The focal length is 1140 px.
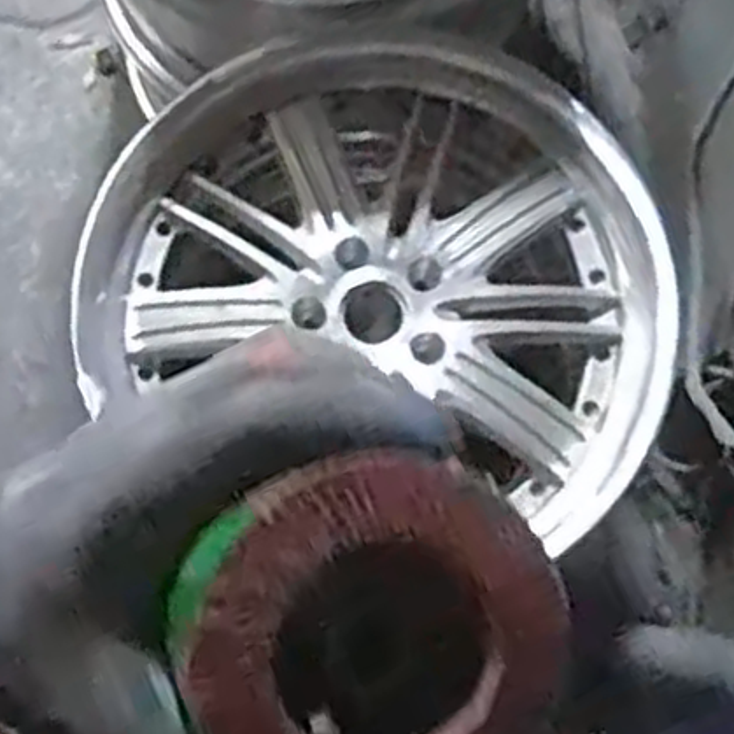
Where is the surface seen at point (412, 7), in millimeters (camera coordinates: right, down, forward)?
(39, -312, 1007)

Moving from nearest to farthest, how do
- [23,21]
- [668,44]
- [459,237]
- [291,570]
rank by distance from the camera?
1. [291,570]
2. [459,237]
3. [668,44]
4. [23,21]

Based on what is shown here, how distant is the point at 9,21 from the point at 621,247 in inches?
33.68

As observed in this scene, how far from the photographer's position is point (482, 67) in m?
1.01

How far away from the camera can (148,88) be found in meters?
1.32

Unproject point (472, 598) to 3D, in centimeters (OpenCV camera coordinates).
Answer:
(2.7, 6.0, 29.6)

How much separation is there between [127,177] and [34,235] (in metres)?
0.46

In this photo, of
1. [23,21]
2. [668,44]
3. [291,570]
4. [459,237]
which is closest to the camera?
[291,570]

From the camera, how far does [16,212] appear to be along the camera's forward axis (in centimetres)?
140.4

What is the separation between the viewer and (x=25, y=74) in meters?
1.41

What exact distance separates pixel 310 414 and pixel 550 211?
2.498ft

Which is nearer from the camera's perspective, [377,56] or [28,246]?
[377,56]

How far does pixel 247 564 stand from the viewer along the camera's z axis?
278 mm

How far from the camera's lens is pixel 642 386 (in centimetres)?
97.3

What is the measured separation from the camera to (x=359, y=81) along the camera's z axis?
1024mm

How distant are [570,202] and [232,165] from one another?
0.30 meters

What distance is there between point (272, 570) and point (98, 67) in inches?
48.70

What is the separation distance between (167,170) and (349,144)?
0.20m

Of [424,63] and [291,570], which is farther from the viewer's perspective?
[424,63]

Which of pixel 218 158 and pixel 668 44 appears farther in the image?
pixel 668 44

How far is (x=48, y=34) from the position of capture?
1422 mm

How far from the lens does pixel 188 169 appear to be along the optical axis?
1008 millimetres

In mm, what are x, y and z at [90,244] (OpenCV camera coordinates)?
(-245, -109, 1007)
